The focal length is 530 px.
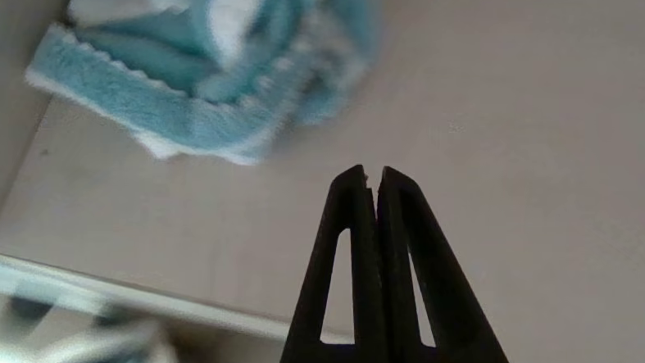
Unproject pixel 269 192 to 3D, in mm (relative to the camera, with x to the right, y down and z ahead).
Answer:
(-35, 8, 357)

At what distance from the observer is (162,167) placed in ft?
1.190

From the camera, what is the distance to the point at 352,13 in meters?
0.345

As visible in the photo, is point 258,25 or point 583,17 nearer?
point 258,25

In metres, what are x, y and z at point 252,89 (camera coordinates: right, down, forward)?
(-0.039, -0.051, 0.300)

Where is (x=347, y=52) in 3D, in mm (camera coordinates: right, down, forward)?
(16, -83, 345)

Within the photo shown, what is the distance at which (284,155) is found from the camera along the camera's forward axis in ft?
1.205

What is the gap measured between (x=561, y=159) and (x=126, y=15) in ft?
1.003

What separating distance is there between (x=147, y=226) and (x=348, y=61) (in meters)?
0.169

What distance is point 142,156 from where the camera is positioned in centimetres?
36.5

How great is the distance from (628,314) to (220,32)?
0.301 meters

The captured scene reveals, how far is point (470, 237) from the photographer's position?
13.70 inches

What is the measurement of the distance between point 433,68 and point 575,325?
20.1 centimetres

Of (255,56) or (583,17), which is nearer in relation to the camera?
(255,56)

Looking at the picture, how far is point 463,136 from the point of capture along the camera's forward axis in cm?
37.5

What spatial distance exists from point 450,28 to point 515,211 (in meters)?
0.151

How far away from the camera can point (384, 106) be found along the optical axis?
0.383 metres

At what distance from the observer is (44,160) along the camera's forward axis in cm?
36.3

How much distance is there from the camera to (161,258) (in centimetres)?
33.9

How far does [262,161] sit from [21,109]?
16.6 cm
